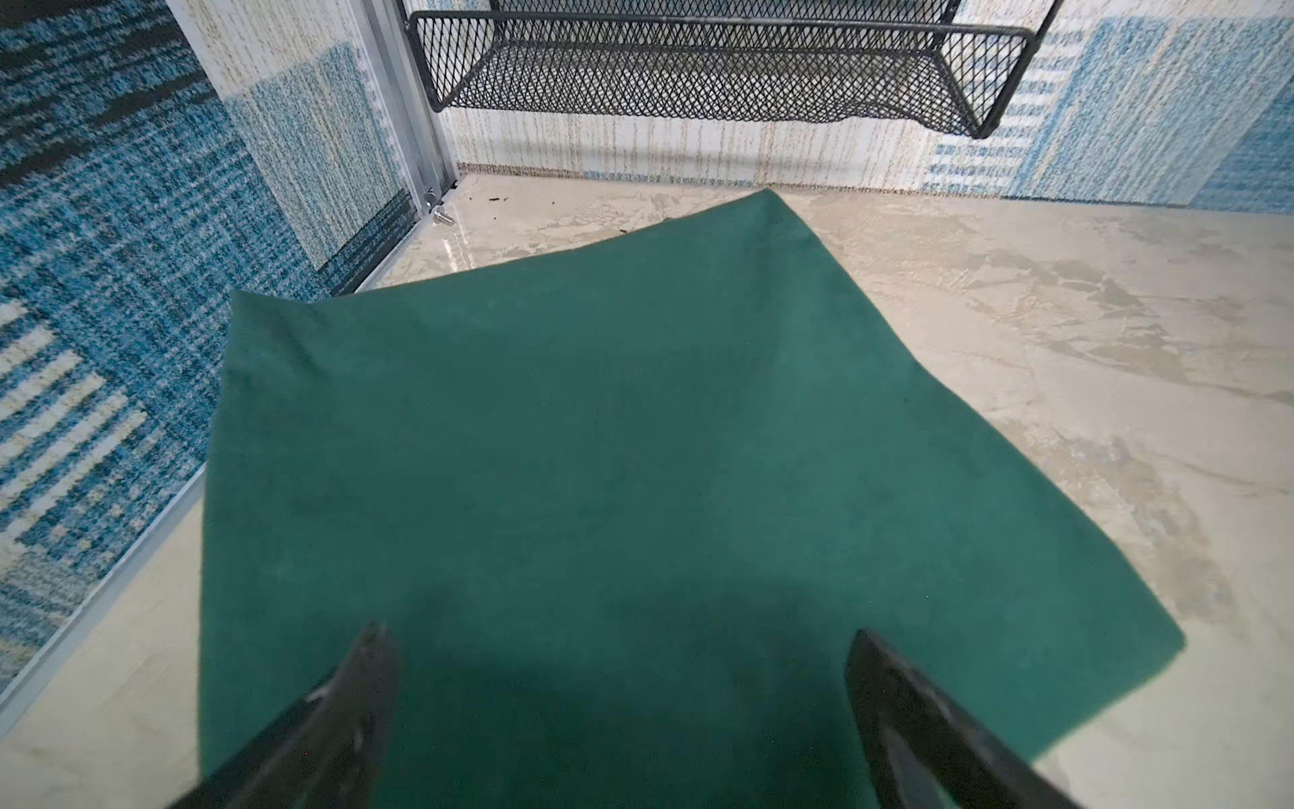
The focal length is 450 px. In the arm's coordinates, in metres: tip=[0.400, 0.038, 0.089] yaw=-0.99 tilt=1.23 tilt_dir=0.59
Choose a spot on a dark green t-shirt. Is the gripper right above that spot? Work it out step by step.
Dark green t-shirt: at (595, 420)
Where the gripper would land: (626, 728)
Offset right in the picture ≈ -0.010 m
Offset up in the picture ≈ 0.078 m
Picture right, in the arm's axes = (cos(yaw), sin(yaw)) = (cos(-0.99), sin(-0.99)) = (0.549, -0.836)
Picture up, in the arm's axes = (-sin(yaw), cos(yaw)) = (0.836, 0.549)
Move = offset right × picture right + offset up × picture up = -0.010 × (0.549, -0.836) + 0.078 × (0.836, 0.549) = (0.060, 0.051) m
Target = tip + move = (0.400, 0.038) + (0.060, 0.051) = (0.460, 0.089) m
Distance to move = √(0.060² + 0.051²) = 0.079 m
Lined up (within 0.02 m)? 0.079 ≥ 0.02, so no
